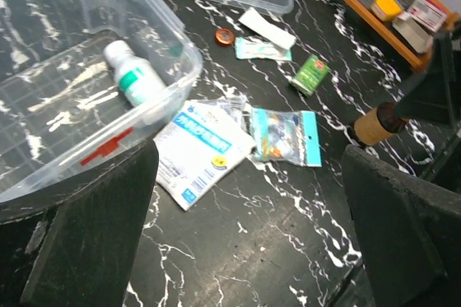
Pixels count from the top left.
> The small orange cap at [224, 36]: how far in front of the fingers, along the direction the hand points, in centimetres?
29.9 centimetres
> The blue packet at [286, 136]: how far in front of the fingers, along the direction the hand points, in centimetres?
17.0 centimetres
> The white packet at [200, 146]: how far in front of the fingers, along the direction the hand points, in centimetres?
12.7 centimetres
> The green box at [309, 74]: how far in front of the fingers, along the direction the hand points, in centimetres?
26.1 centimetres
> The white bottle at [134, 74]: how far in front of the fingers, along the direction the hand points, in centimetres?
17.9 centimetres
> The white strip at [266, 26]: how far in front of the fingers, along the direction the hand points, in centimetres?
32.9 centimetres
